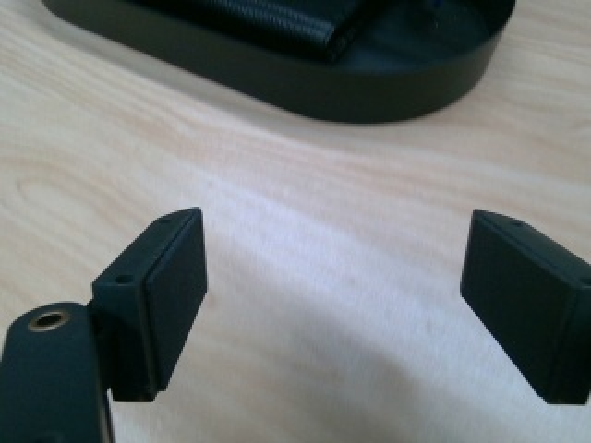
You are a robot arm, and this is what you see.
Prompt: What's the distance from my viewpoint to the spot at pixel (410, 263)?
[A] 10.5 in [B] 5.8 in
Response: B

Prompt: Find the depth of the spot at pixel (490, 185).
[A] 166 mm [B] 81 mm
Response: A

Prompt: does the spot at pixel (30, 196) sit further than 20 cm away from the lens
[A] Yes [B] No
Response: B

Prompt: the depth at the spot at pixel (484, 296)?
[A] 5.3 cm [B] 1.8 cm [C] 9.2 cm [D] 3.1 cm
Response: C

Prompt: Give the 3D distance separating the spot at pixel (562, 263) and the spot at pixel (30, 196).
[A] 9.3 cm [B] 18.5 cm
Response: B

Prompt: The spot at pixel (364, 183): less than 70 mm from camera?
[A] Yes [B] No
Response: B

